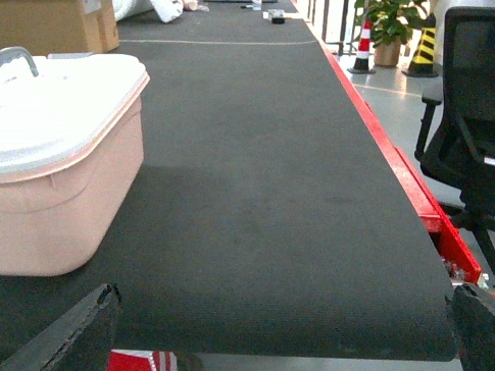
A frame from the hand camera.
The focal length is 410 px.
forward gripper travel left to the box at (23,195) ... 0.231 meters
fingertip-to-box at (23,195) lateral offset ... Left by 0.200 meters
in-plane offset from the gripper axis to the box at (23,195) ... Left by 0.200 meters; down by 0.098 meters
